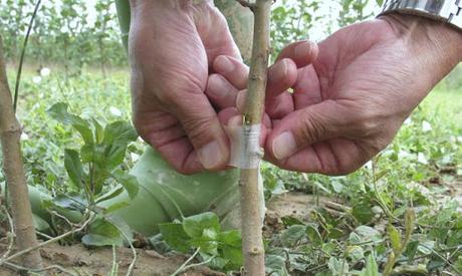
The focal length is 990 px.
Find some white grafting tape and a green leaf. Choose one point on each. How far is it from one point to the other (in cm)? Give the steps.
White grafting tape: at (244, 146), depth ≈ 70.7 cm
Green leaf: at (71, 120), depth ≈ 81.2 cm
Gap across the image ≈ 14.1 cm
Depth gap = 81.2 - 70.7 = 10.5 cm
Total distance = √(gap across the image² + depth gap²) = √(14.1² + 10.5²) = 17.6 cm
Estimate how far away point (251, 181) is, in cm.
69.9
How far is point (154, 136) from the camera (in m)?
0.917
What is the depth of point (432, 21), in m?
0.885
